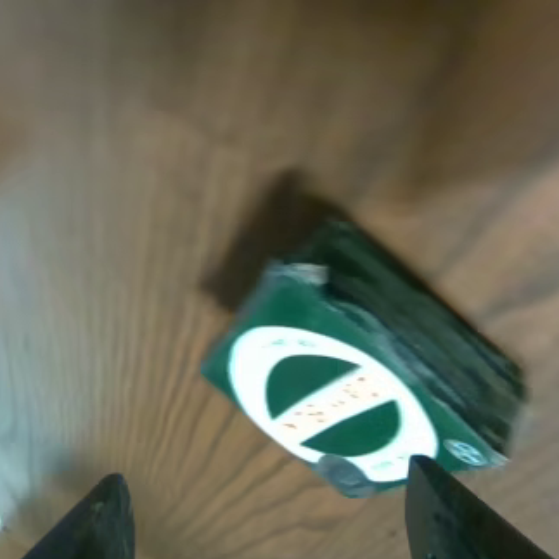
How far is the small green box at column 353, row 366 from the end effector fingertips? Tell me briefly.
Answer:
Close to 44 mm.
